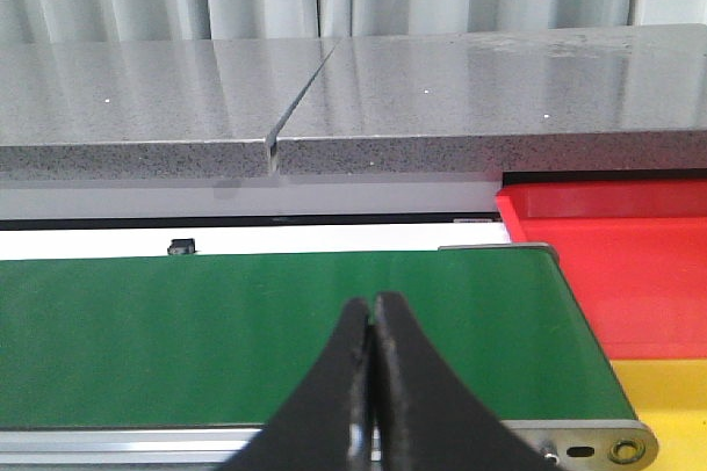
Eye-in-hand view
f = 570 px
(1) In the approach direction, what's the distance between the fingertips and the yellow tray near (x=690, y=400)? A rough figure will do.
Solution: Approximately 175 mm
(2) how far left right up down to get on the yellow tray near (x=690, y=400)
A rough figure will do.
Solution: 184 mm right / 165 mm down
